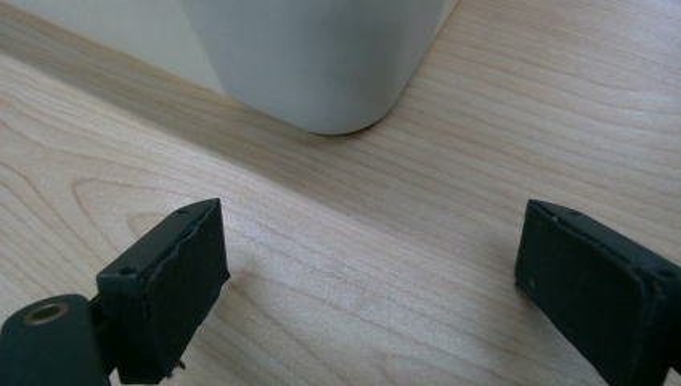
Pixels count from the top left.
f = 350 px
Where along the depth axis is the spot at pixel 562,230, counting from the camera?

7.1cm

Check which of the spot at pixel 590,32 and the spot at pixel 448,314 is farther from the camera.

The spot at pixel 590,32

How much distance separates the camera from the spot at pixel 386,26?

8.8cm

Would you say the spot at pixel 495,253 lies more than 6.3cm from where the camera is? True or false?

True

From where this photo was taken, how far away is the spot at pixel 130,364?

6.1cm

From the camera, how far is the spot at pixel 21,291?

10.4cm

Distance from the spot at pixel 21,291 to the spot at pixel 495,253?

14.3cm

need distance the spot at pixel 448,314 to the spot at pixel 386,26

7.9cm

